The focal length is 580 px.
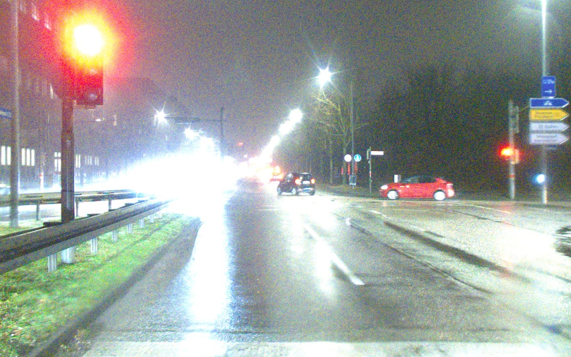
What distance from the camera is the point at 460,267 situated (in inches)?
391

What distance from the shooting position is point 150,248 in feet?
33.9

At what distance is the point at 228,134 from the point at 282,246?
30.3 metres

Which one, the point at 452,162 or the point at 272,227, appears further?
the point at 452,162

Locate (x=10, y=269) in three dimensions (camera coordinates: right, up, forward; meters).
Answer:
(-2.46, -0.78, 5.13)

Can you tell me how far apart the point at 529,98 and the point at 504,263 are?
18.2 m

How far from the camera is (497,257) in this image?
1126 cm

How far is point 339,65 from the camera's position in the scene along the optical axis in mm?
58481

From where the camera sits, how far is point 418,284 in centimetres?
854

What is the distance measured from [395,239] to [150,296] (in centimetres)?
782

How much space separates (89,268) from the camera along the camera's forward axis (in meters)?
8.03

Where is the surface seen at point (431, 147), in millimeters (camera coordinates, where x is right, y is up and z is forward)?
(16894, 3449, 67465)

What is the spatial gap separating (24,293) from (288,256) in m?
5.52

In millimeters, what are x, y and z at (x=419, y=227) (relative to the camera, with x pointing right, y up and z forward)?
(3904, -1356, 16975)

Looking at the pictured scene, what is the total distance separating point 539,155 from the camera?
51.7 meters

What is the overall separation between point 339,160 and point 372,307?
46.7 m

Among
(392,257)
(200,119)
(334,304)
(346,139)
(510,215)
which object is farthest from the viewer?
(346,139)

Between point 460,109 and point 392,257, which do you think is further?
point 460,109

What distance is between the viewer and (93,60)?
8.50m

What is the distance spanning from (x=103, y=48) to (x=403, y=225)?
38.9 ft

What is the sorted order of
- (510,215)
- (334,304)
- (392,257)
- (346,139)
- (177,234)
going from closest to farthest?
1. (334,304)
2. (392,257)
3. (177,234)
4. (510,215)
5. (346,139)

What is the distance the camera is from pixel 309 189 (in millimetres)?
39632

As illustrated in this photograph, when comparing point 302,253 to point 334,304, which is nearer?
point 334,304
